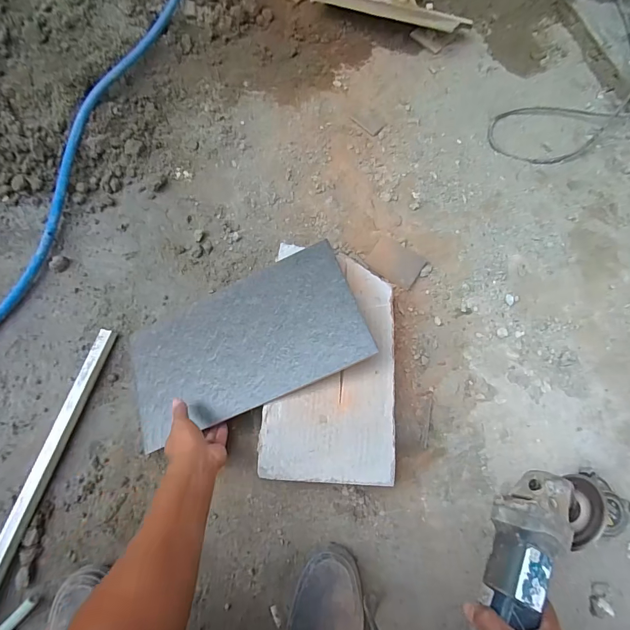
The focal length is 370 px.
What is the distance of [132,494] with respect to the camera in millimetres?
593

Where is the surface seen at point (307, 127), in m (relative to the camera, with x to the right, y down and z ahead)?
(-0.017, -0.435, 0.862)

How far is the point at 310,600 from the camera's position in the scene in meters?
0.510

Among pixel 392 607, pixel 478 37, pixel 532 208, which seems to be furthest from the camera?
pixel 478 37

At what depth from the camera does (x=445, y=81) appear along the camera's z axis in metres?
0.922

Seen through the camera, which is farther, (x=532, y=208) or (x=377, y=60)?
(x=377, y=60)

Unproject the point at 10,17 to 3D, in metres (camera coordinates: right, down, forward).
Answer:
(-0.678, -0.663, 0.828)

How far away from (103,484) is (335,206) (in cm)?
66.0

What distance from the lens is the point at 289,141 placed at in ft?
2.788

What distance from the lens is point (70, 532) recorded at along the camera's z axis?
0.575 metres

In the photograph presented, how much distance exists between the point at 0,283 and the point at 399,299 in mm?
754

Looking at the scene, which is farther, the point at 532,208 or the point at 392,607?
the point at 532,208

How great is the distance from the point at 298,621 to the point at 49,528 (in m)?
0.405

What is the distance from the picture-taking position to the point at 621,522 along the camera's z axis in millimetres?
549

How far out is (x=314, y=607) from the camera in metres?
0.504

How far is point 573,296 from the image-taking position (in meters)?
0.693

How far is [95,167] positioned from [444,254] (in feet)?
2.470

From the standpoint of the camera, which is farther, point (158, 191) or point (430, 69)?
point (430, 69)

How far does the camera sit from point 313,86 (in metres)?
0.905

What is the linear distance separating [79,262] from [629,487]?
105.2 centimetres

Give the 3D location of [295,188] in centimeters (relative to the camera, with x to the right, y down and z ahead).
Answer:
(-4.3, -27.6, 81.2)

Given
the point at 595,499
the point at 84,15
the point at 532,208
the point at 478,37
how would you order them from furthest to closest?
the point at 478,37, the point at 84,15, the point at 532,208, the point at 595,499

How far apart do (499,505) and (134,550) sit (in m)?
0.418
